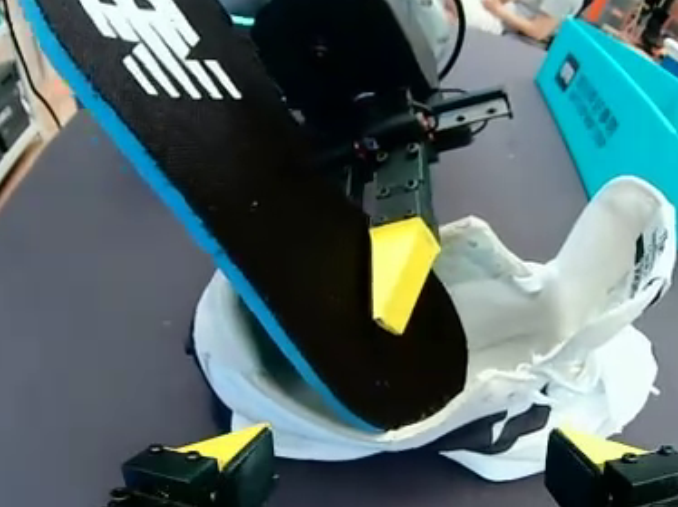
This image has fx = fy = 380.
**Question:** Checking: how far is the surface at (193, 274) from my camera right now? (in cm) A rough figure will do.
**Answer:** Somewhere near 26 centimeters.

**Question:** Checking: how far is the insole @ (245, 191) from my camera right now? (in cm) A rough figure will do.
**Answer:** Somewhere near 9 centimeters.

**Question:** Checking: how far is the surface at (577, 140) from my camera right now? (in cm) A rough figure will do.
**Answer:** Somewhere near 41 centimeters.

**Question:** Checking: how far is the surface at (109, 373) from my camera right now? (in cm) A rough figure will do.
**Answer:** Somewhere near 21 centimeters.

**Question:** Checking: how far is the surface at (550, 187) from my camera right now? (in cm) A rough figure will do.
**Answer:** Somewhere near 37 centimeters.

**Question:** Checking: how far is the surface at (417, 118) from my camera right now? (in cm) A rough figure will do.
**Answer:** Somewhere near 16 centimeters.

